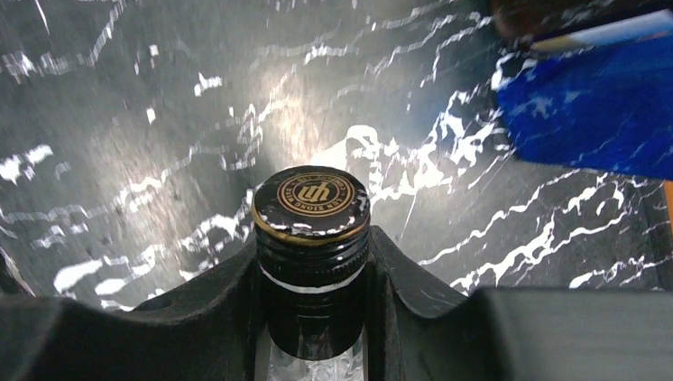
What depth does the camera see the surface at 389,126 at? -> About 9.9 in
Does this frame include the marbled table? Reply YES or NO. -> YES
